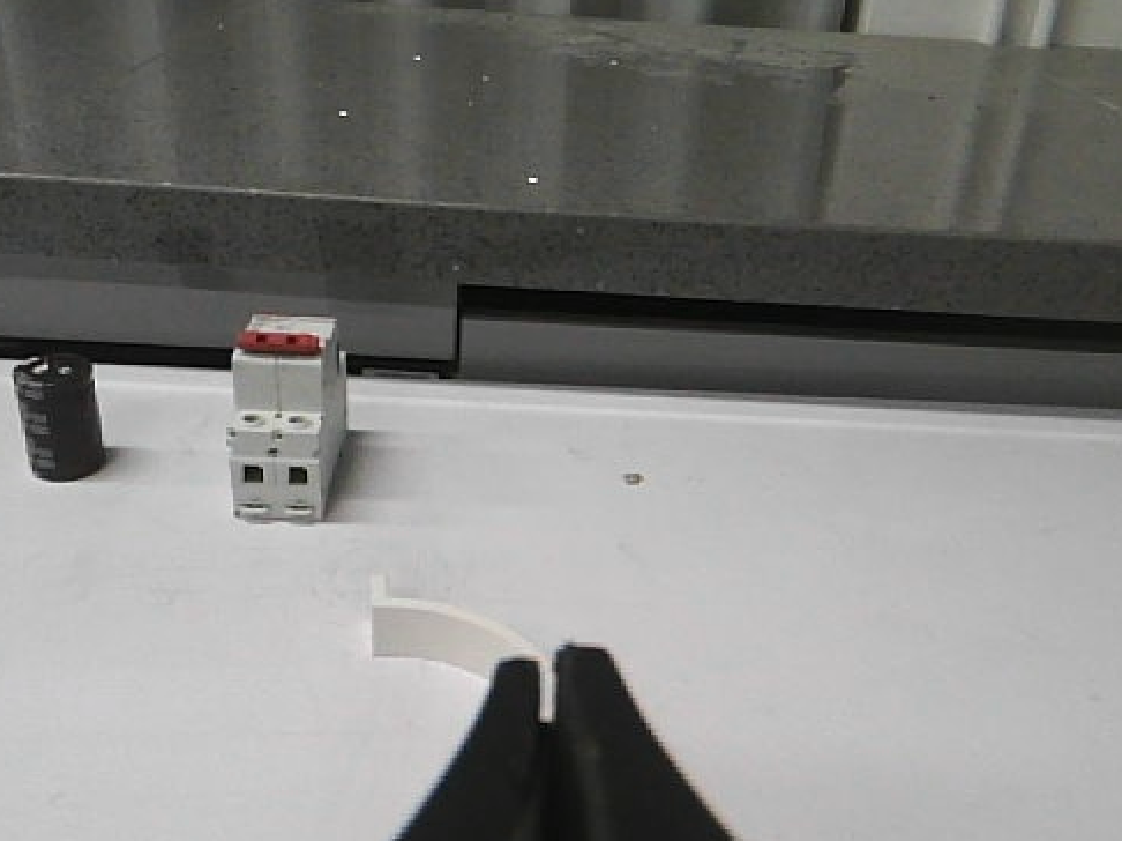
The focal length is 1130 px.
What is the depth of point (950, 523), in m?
0.503
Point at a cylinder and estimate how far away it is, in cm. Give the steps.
Position in the image: (54, 386)
Edge pixels: (49, 354), (69, 479)
Apparent size = √((69 - 49)² + (479 - 354)²) = 127 px
Real size ≈ 5.3 cm
Depth = focal length × real size / apparent size = 1130 × 5.3 / 127 = 47.2 cm
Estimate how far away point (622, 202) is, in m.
0.562
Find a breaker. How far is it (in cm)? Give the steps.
Position in the image: (285, 435)
Edge pixels: (281, 518), (291, 317)
Apparent size = √((291 - 281)² + (518 - 317)²) = 201 px
Real size ≈ 8.2 cm
Depth = focal length × real size / apparent size = 1130 × 8.2 / 201 = 46.1 cm
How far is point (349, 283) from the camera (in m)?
0.562
